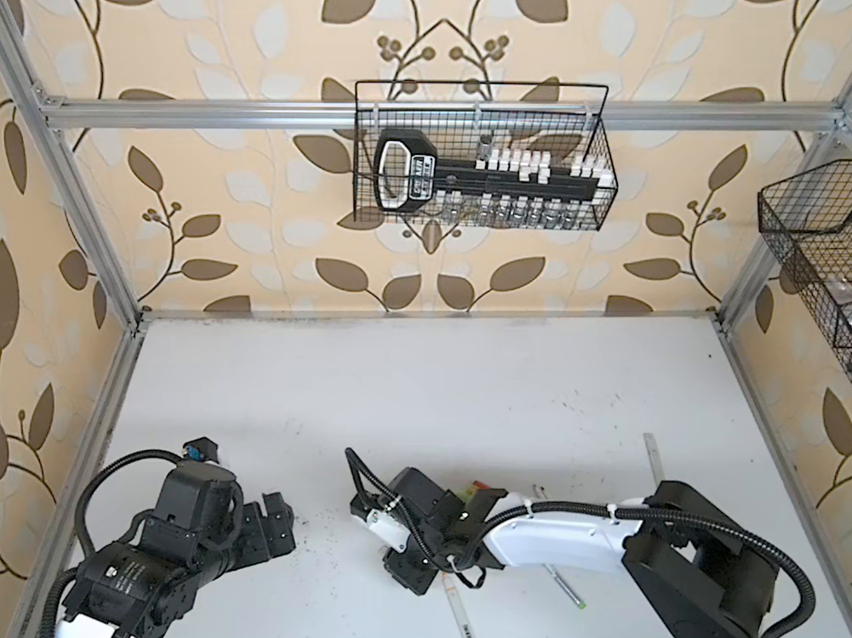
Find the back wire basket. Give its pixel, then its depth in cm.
(533, 156), 83.1 cm
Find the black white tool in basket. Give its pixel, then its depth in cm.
(408, 175), 86.5 cm
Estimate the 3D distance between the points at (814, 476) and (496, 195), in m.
0.69
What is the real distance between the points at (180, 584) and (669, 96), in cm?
93.7
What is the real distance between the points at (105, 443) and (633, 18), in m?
1.05
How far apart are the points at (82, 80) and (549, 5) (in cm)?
68.3
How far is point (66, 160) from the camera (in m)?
1.02
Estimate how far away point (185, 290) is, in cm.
124.3
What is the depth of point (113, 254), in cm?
118.3
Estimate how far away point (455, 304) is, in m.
1.26
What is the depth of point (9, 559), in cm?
89.9
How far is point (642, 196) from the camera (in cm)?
106.4
